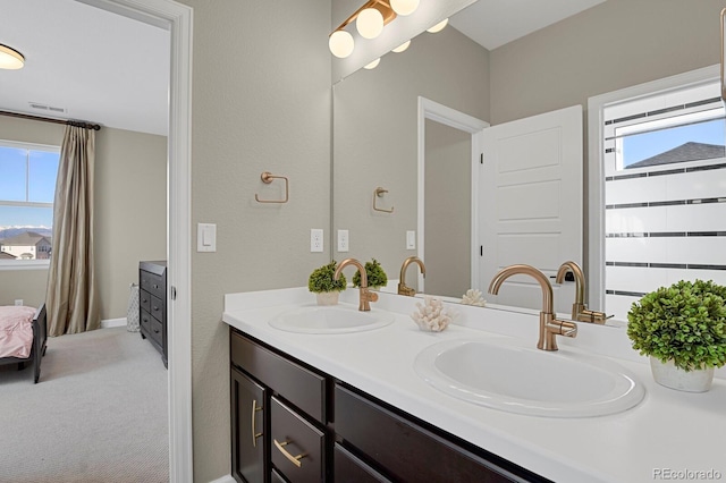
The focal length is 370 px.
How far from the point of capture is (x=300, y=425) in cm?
114

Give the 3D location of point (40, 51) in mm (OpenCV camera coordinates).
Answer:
(-2510, -1478, 2904)

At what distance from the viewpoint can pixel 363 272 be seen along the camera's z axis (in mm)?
1670

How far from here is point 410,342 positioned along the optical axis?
1.15 m

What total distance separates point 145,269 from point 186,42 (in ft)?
10.8

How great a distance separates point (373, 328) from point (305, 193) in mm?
895

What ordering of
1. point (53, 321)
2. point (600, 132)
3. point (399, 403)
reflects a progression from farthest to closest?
1. point (53, 321)
2. point (600, 132)
3. point (399, 403)

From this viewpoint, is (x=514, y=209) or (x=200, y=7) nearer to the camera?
(x=514, y=209)

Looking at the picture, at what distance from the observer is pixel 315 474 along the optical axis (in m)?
1.06

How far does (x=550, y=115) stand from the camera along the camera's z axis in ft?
3.86

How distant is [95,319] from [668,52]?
19.3 feet

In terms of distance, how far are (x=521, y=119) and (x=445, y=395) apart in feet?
3.13

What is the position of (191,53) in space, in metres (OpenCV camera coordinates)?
(-0.72, -0.78, 1.56)

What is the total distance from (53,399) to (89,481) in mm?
1285

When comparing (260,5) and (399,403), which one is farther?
(260,5)

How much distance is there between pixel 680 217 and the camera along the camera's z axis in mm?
891

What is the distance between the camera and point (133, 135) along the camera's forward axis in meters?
5.13

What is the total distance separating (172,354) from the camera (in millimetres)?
1549

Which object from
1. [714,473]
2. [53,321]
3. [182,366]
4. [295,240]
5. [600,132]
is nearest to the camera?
[714,473]

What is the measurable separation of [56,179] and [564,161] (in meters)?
5.71

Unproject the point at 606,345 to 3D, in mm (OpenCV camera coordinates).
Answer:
(658, 281, 1010)

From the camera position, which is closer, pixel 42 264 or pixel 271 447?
pixel 271 447

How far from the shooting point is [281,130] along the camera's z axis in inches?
72.3
